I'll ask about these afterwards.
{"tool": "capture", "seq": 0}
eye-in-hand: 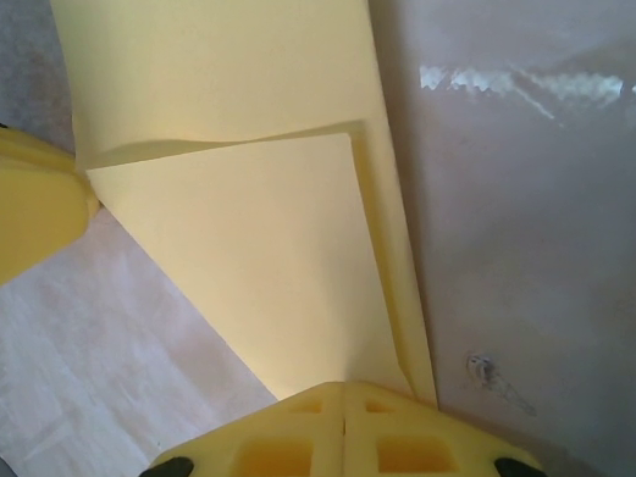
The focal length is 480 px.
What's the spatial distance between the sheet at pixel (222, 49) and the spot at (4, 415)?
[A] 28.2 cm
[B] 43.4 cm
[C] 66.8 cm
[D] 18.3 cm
[A] 28.2 cm
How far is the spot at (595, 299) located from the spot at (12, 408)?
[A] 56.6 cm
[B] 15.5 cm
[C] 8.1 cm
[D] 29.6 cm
[D] 29.6 cm
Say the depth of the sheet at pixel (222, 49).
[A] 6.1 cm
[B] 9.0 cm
[B] 9.0 cm
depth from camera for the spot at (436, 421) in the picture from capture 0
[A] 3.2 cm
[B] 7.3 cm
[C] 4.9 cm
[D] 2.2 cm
[B] 7.3 cm
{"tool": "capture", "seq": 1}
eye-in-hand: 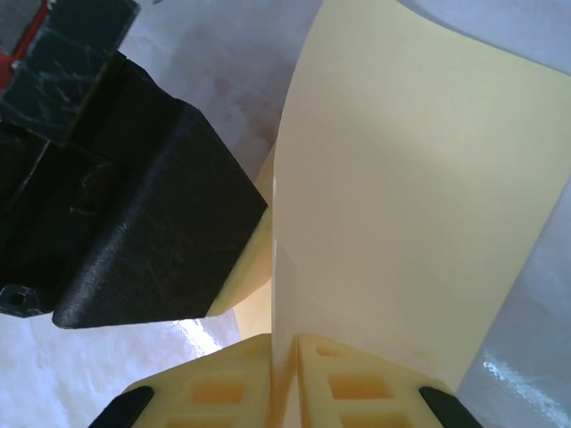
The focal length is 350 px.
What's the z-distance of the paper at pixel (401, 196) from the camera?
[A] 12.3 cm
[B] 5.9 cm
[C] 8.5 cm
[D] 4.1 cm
[A] 12.3 cm
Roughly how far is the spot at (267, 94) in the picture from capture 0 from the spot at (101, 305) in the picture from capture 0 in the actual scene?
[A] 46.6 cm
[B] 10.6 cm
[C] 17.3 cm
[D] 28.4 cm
[B] 10.6 cm
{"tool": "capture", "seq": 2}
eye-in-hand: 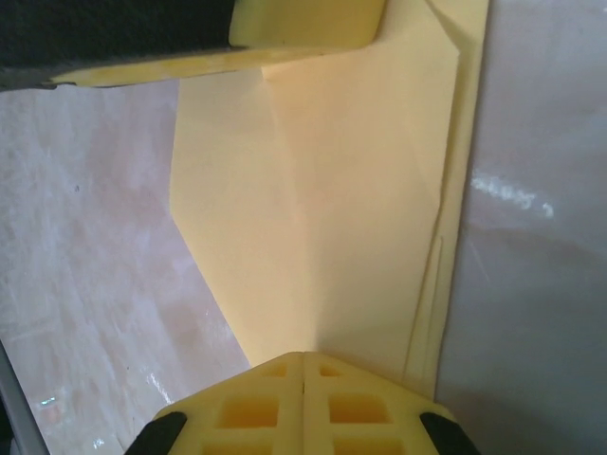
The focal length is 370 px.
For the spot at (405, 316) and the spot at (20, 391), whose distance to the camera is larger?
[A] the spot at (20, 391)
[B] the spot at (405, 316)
[A] the spot at (20, 391)
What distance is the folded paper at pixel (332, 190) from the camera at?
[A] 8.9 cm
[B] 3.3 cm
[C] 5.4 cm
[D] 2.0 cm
[A] 8.9 cm
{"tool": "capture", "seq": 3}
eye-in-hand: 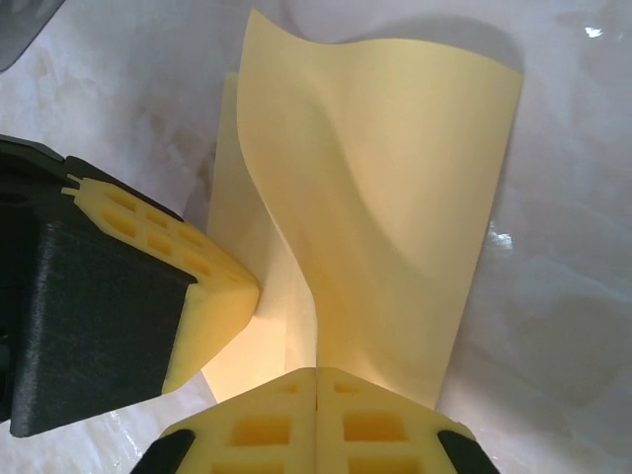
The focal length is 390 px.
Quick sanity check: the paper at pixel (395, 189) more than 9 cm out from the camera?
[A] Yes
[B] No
[A] Yes
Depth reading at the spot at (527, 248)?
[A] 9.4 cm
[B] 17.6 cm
[A] 9.4 cm
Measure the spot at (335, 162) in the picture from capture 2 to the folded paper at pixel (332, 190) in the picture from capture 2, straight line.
0.6 cm
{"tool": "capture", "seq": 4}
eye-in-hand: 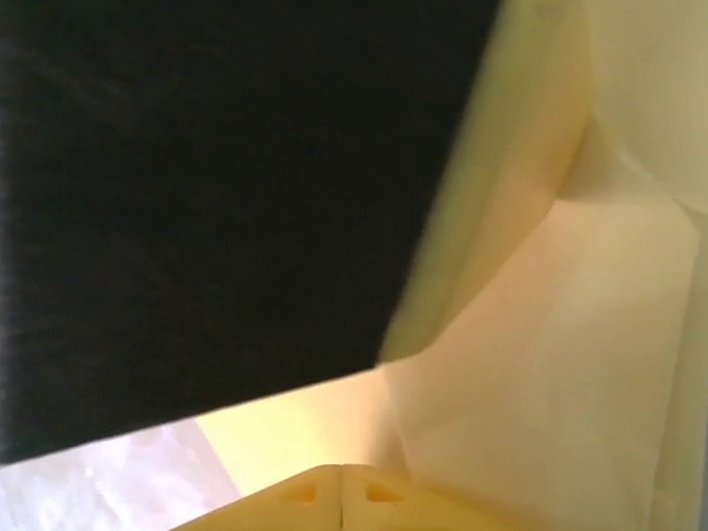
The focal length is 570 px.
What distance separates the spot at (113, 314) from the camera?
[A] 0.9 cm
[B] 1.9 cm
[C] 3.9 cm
[C] 3.9 cm
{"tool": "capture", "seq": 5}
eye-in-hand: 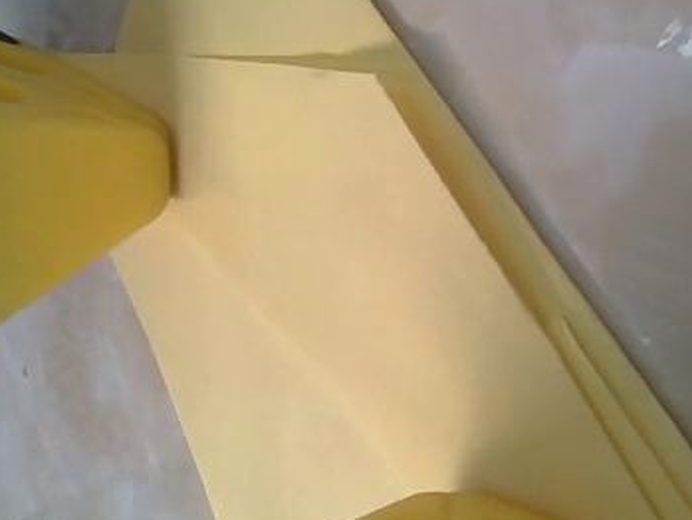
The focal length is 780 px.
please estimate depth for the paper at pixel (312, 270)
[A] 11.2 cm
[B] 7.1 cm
[A] 11.2 cm
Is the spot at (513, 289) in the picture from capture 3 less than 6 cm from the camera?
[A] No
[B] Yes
[A] No
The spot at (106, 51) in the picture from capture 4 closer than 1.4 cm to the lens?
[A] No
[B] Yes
[A] No
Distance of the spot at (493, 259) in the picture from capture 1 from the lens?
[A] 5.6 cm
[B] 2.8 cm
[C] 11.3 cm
[C] 11.3 cm
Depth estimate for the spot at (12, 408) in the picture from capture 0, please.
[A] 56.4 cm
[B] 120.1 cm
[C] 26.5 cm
[C] 26.5 cm
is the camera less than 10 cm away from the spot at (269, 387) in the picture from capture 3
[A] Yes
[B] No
[A] Yes
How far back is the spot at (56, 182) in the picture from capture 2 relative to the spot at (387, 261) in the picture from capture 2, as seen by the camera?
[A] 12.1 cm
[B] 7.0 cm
[A] 12.1 cm
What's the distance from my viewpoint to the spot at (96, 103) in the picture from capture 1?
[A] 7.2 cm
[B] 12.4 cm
[A] 7.2 cm
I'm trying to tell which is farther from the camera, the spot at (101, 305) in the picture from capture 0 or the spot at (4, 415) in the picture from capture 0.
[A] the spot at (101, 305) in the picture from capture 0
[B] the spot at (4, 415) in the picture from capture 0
[B] the spot at (4, 415) in the picture from capture 0
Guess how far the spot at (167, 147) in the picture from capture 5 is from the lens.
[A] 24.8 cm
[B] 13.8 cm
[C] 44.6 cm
[B] 13.8 cm
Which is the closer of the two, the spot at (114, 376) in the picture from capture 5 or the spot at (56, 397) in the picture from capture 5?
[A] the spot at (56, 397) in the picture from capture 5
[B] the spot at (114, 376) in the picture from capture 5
[B] the spot at (114, 376) in the picture from capture 5
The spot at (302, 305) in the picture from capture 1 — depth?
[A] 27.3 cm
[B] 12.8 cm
[B] 12.8 cm
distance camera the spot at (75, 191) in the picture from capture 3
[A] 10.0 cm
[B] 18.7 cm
[A] 10.0 cm
